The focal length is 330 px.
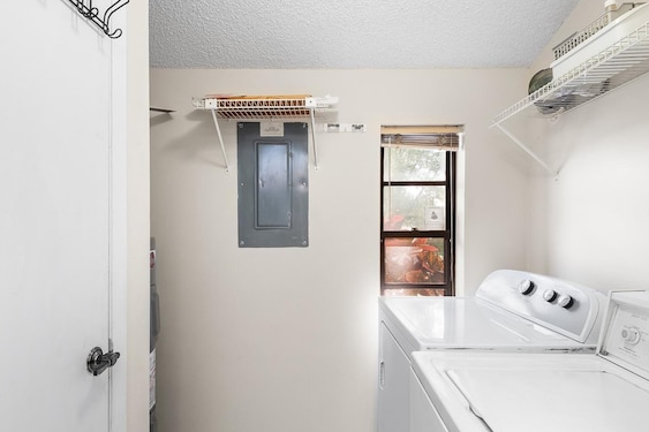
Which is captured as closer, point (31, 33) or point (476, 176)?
point (31, 33)

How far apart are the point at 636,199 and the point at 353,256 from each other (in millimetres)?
1324

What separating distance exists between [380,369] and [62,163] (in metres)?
1.69

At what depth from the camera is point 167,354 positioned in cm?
204

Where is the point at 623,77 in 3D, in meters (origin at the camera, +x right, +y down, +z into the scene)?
(1.17, -0.54, 1.31)

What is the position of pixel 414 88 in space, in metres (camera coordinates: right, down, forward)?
(0.55, -0.79, 2.05)

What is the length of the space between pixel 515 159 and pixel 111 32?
212 cm

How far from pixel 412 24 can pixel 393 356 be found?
169 centimetres

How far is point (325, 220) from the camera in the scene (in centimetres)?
206

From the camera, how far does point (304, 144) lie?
2046 millimetres

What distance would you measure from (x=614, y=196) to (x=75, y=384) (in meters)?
2.06

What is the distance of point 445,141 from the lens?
7.09 ft

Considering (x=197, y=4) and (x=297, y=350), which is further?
(x=297, y=350)

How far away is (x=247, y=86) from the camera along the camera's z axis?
80.4 inches

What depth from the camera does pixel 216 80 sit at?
6.70ft

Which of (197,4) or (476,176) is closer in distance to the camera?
(197,4)

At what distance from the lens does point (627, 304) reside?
107cm

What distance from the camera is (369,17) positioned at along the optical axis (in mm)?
1725

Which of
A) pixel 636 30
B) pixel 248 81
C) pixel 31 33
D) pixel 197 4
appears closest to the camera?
pixel 31 33

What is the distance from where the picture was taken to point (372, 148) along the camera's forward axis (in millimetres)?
2056

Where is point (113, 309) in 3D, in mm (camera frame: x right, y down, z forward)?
(-672, 297, 1059)

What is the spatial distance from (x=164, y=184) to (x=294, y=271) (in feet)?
3.17

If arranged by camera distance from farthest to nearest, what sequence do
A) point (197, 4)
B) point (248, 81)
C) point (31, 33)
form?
point (248, 81)
point (197, 4)
point (31, 33)
